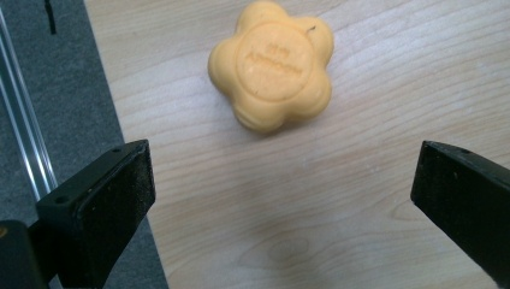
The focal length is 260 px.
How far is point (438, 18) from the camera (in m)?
0.154
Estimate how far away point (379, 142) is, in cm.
15.7
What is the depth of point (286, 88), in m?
0.122
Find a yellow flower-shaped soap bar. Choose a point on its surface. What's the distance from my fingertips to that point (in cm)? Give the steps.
Where the fingertips would meet: at (277, 161), depth ~ 11.4 cm
Yellow flower-shaped soap bar: at (268, 63), depth ~ 12.2 cm
Forward = object depth - fingertip depth = 12.2 - 11.4 = 0.8 cm
Right of the fingertips ~ -0.3 cm
Down from the fingertips ~ -4.5 cm
Total distance = sqrt(forward**2 + right**2 + down**2) = sqrt(0.8**2 + (-0.3)**2 + (-4.5)**2) = 4.6 cm
